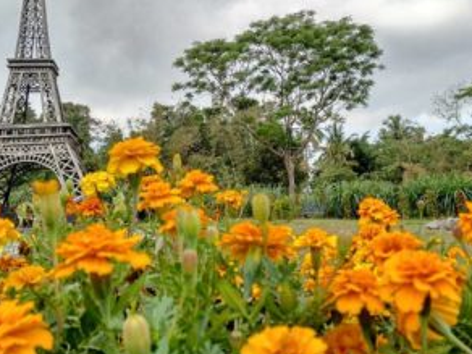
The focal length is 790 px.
the orange marigold flower at (x=421, y=290) / the flower bud at (x=136, y=337) distance	169 mm
the orange marigold flower at (x=421, y=290) width, estimated	54 mm
lens-to-orange marigold flower at (x=421, y=290) distance	462 mm
